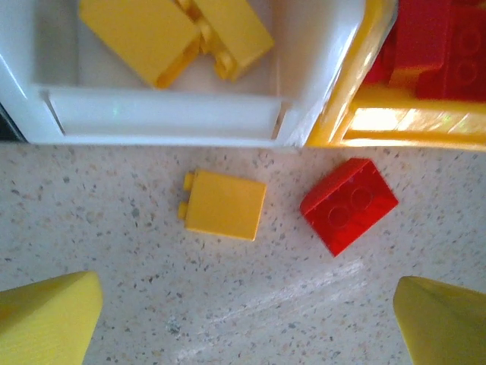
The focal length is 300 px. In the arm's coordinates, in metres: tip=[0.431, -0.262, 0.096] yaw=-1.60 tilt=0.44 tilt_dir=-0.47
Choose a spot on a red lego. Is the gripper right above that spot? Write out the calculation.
Red lego: at (351, 198)
Where the gripper would land: (223, 238)
Gap right in the image ≈ 0.068 m
Gap up in the image ≈ 0.021 m
Image right, in the arm's axes = (cos(yaw), sin(yaw)) = (cos(-1.60), sin(-1.60)) = (-0.029, -1.000)
Image up, in the arm's axes = (-sin(yaw), cos(yaw)) = (1.000, -0.029)
Move = gap right × image right + gap up × image up = 0.068 × (-0.029, -1.000) + 0.021 × (1.000, -0.029) = (0.019, -0.069) m
Goal = tip + move = (0.431, -0.262) + (0.019, -0.069) = (0.450, -0.331) m
Distance to move = √(0.019² + (-0.069)²) = 0.072 m
Lined up (within 0.02 m)? 0.072 ≥ 0.02, so no
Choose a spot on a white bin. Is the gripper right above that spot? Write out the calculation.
White bin: at (68, 91)
Where the gripper would land: (223, 238)
Gap right in the image ≈ -0.062 m
Gap up in the image ≈ 0.066 m
Image right, in the arm's axes = (cos(yaw), sin(yaw)) = (cos(-1.60), sin(-1.60)) = (-0.029, -1.000)
Image up, in the arm's axes = (-sin(yaw), cos(yaw)) = (1.000, -0.029)
Move = gap right × image right + gap up × image up = -0.062 × (-0.029, -1.000) + 0.066 × (1.000, -0.029) = (0.068, 0.060) m
Goal = tip + move = (0.431, -0.262) + (0.068, 0.060) = (0.499, -0.202) m
Distance to move = √(0.068² + 0.060²) = 0.091 m
Lined up (within 0.02 m)? 0.091 ≥ 0.02, so no
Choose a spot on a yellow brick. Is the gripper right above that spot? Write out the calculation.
Yellow brick: at (154, 37)
Where the gripper would land: (223, 238)
Gap right in the image ≈ -0.032 m
Gap up in the image ≈ 0.091 m
Image right, in the arm's axes = (cos(yaw), sin(yaw)) = (cos(-1.60), sin(-1.60)) = (-0.029, -1.000)
Image up, in the arm's axes = (-sin(yaw), cos(yaw)) = (1.000, -0.029)
Move = gap right × image right + gap up × image up = -0.032 × (-0.029, -1.000) + 0.091 × (1.000, -0.029) = (0.092, 0.029) m
Goal = tip + move = (0.431, -0.262) + (0.092, 0.029) = (0.523, -0.233) m
Distance to move = √(0.092² + 0.029²) = 0.096 m
Lined up (within 0.02 m)? 0.096 ≥ 0.02, so no
